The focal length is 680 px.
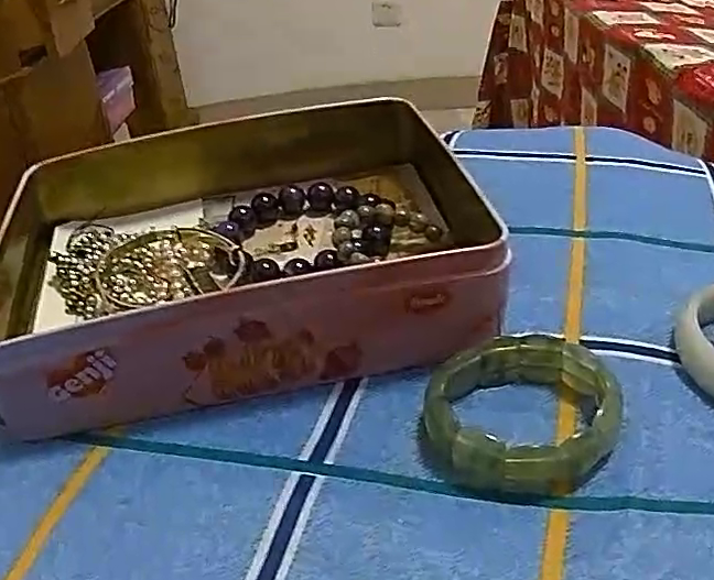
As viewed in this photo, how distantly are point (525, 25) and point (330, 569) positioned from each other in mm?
1209

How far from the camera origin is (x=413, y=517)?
0.629 feet

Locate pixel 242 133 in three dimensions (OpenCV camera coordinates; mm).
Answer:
(-57, -82, 341)

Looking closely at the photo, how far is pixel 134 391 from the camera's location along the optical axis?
0.23 m

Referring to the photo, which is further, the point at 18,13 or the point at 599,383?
the point at 18,13

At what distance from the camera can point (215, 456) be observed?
8.60 inches

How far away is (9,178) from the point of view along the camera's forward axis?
1.06 metres

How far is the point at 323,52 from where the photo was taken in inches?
84.16

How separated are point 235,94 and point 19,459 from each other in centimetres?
212.9

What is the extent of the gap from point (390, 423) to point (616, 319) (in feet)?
0.35

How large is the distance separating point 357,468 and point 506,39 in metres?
1.30

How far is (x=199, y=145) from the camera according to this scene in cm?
34.0

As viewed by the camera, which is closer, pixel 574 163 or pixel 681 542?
pixel 681 542

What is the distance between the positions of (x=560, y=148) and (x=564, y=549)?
0.27 metres

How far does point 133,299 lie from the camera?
292 millimetres

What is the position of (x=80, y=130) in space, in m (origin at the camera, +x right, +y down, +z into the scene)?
(-0.514, -0.323, 1.200)

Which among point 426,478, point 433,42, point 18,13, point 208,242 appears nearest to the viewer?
point 426,478

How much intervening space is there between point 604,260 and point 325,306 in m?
0.14

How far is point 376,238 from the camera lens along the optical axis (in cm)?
30.3

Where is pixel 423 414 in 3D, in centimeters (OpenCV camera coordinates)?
(2.2, 4.0, 21.7)

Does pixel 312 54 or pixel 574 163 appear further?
pixel 312 54

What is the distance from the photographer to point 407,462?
0.690 ft

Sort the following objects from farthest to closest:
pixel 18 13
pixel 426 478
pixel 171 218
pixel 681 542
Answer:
1. pixel 18 13
2. pixel 171 218
3. pixel 426 478
4. pixel 681 542
